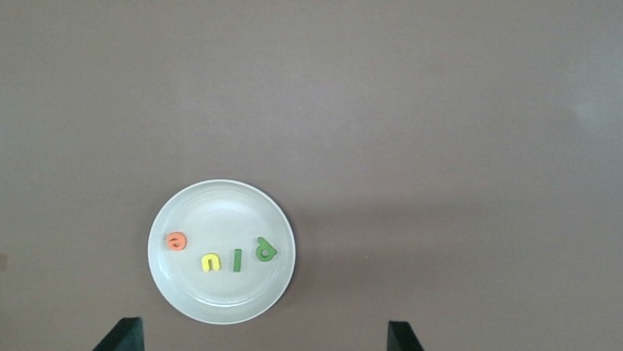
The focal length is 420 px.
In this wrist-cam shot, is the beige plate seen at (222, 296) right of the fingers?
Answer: no
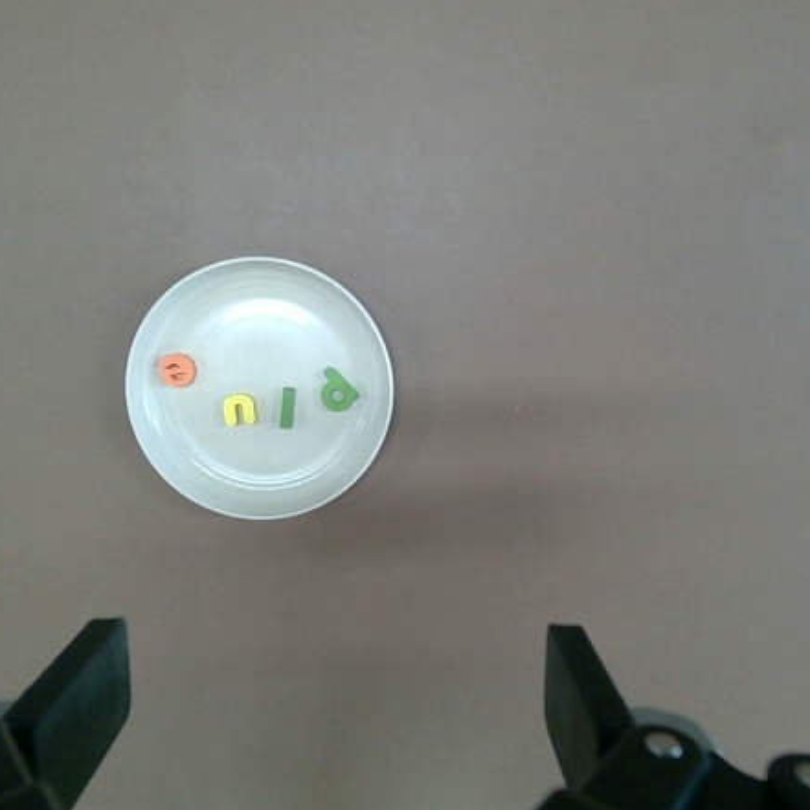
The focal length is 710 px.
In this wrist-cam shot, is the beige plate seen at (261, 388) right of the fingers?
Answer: no
